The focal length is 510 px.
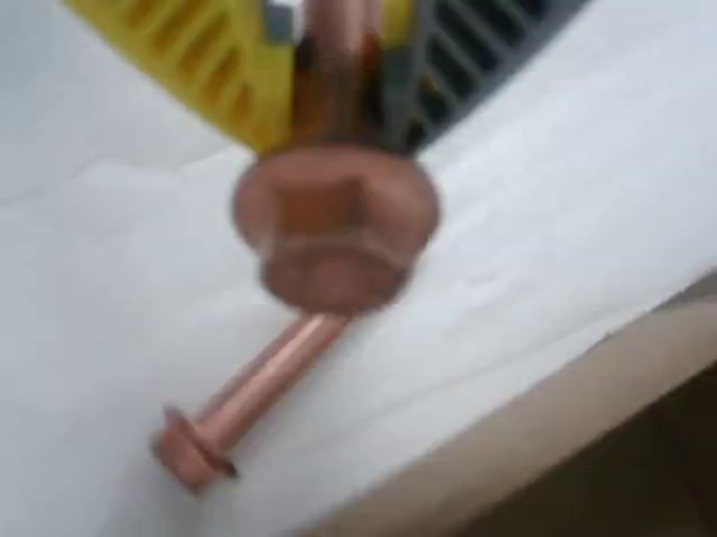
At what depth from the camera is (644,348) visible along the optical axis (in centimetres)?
20.5

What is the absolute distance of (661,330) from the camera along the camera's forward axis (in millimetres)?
203

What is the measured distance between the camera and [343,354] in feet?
0.786

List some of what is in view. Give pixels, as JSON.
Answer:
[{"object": "white foam sheet", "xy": [90, 280]}, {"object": "loose copper bolt", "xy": [252, 393]}, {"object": "held copper bolt", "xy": [336, 229]}]
